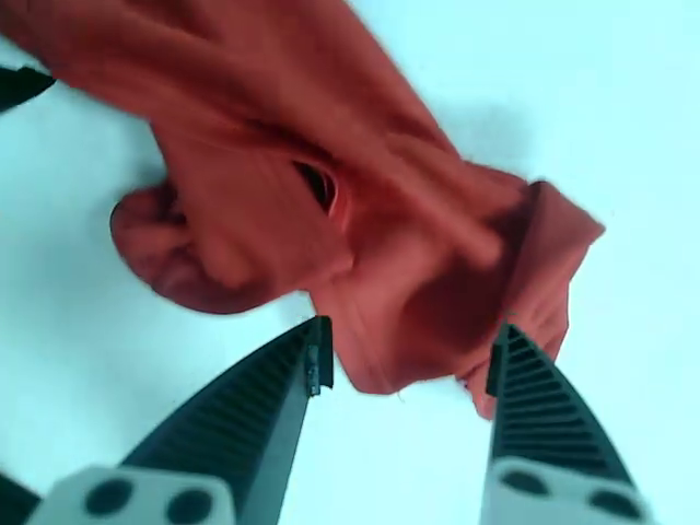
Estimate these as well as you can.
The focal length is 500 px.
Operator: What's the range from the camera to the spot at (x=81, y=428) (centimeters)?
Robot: 25.9 cm.
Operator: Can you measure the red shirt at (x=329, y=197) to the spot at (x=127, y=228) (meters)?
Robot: 0.090 m.
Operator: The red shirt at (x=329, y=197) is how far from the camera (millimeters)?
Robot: 226 mm.
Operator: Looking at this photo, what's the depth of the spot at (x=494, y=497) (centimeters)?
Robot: 7.2 cm.
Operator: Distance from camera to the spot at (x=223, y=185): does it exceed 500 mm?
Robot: No.
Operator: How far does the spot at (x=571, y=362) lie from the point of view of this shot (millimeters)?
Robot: 255 mm.
